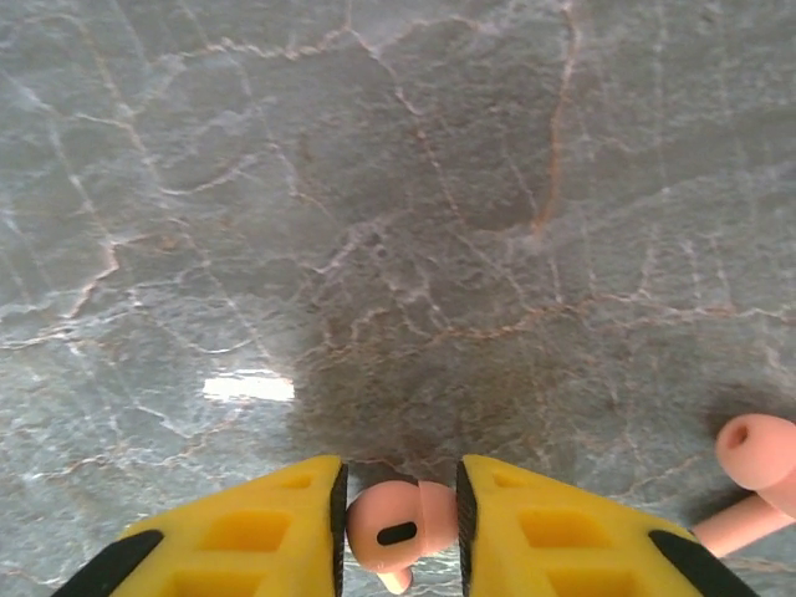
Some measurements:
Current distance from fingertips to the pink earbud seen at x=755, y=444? 6.1 cm.
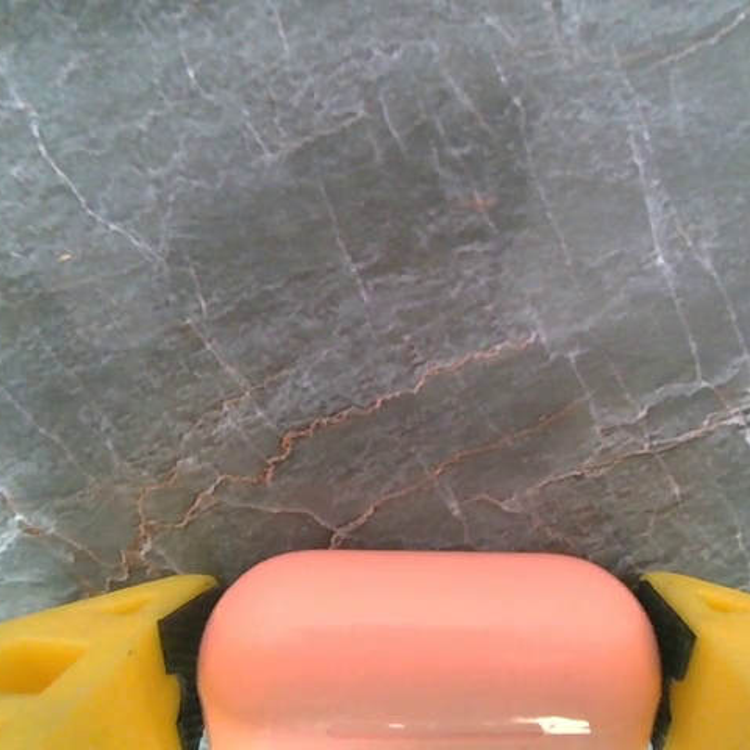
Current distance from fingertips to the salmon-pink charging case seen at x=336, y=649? 2.7 cm.
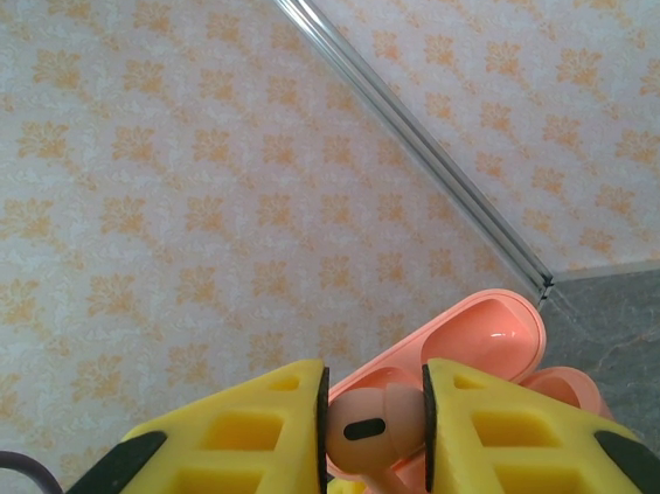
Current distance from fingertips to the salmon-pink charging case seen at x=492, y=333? 3.1 cm.
